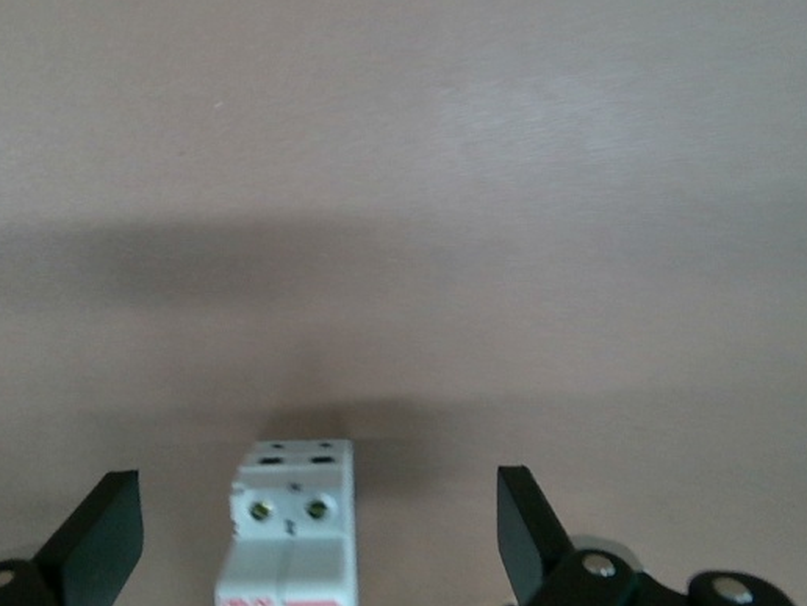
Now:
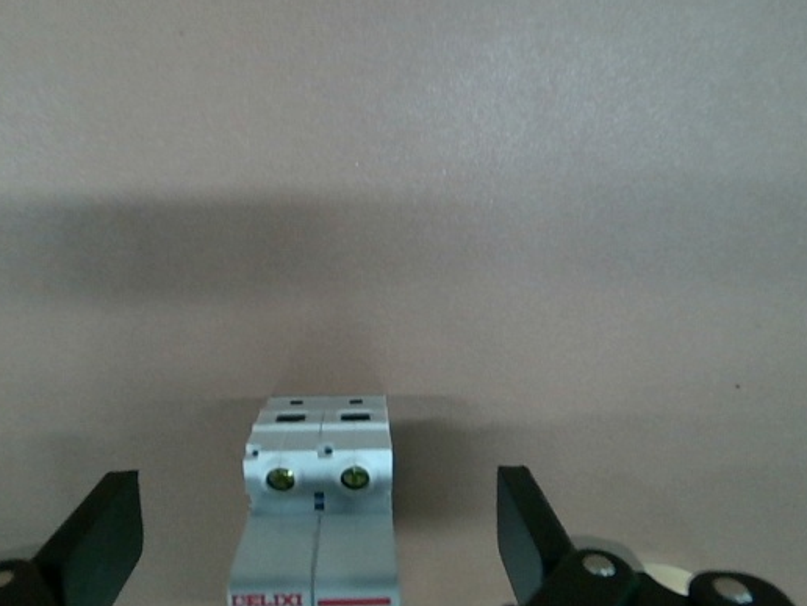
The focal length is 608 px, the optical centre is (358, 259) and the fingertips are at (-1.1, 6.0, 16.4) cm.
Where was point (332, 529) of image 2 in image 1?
[299, 548]
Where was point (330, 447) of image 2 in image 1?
[300, 484]
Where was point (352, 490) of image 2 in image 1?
[315, 519]
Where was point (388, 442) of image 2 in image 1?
[347, 479]
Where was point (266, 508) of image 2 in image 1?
[248, 532]
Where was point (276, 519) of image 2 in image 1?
[255, 540]
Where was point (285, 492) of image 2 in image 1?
[263, 520]
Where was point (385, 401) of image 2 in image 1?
[347, 443]
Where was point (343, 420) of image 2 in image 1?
[311, 462]
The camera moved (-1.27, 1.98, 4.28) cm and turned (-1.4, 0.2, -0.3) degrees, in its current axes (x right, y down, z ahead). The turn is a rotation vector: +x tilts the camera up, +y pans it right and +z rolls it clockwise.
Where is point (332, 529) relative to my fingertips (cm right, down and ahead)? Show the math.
Same point in image 1: (299, 548)
Lens distortion: small
Corrected for the turn = (299, 548) rotated by (1.4, -0.2, 0.3) degrees = (296, 530)
Disparity in x = 296 - 332 = -36 px
Pixels from centre = 296 - 358 = -62 px
Depth = (focal length * move right - pixels from centre * move ahead) / disparity = (608 * (-1.27) - (-62) * 4.28) / (-36) = (-772.16 - (-265.36)) / (-36) = -506.8 / (-36) = 14.1 cm
Right of the camera = (x - centre x) * depth / focal length = (332 - 358) * 14.1 / 608 = -0.6 cm
Down from the camera = (y - centre y) * depth / focal length = (529 - 259) * 14.1 / 608 = 6.3 cm
From the fingertips = (right, down, depth) - fingertips = (-0.6, 6.3, 14.1) - (-1.1, 6.0, 16.4) = (0.5, 0.3, -2.3) cm
Would the fingertips close on that exact spot? yes
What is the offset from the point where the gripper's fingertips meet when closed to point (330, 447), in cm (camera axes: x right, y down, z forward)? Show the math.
Same point in image 1: (300, 484)
Lens distortion: small
Corrected for the turn = (300, 484) rotated by (1.4, -0.2, 0.3) degrees = (297, 467)
Disparity in x = 297 - 330 = -33 px
Pixels from centre = 297 - 358 = -61 px
Depth = (focal length * move right - pixels from centre * move ahead) / disparity = (608 * (-1.27) - (-61) * 4.28) / (-33) = (-772.16 - (-261.08)) / (-33) = -511.08 / (-33) = 15.5 cm
Right of the camera = (x - centre x) * depth / focal length = (330 - 358) * 15.5 / 608 = -0.7 cm
Down from the camera = (y - centre y) * depth / focal length = (447 - 259) * 15.5 / 608 = 4.8 cm
From the fingertips = (right, down, depth) - fingertips = (-0.7, 4.8, 15.5) - (-1.1, 6.0, 16.4) = (0.4, -1.2, -0.9) cm
Would the fingertips close on that exact spot? maybe
